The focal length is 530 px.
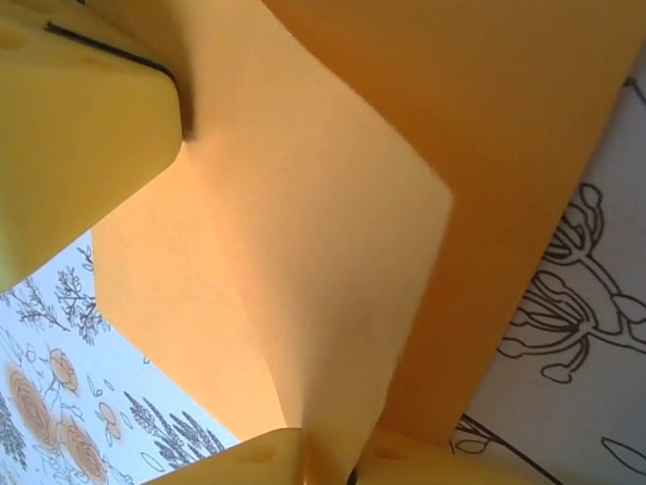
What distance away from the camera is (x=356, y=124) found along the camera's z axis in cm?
7.3

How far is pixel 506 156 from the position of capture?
63 millimetres

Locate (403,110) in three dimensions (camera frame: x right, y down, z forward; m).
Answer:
(0.010, -0.017, 0.069)

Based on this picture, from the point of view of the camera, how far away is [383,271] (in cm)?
7.8

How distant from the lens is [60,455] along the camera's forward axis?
0.714 feet

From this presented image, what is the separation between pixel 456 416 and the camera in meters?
0.080

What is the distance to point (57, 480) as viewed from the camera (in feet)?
0.757

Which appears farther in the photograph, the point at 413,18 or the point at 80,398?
the point at 80,398

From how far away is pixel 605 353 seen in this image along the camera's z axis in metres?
0.064

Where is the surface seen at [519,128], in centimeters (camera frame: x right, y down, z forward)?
(2.2, -1.3, 6.1)

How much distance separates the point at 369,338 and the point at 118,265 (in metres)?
0.076

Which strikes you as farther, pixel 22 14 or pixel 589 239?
pixel 22 14

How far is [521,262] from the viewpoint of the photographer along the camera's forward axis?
0.066 metres

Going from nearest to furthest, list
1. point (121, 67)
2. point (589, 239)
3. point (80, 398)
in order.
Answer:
1. point (589, 239)
2. point (121, 67)
3. point (80, 398)

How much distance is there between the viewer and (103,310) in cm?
14.5

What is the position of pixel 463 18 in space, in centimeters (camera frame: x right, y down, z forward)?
(1.6, -2.6, 6.1)

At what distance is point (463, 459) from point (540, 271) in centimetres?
3.0

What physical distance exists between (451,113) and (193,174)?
0.172ft

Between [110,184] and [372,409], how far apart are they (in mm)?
55

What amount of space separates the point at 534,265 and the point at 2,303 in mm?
201

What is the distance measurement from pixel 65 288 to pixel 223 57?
0.341ft

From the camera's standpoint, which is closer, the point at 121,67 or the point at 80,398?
the point at 121,67

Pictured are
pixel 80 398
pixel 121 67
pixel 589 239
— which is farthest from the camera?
pixel 80 398
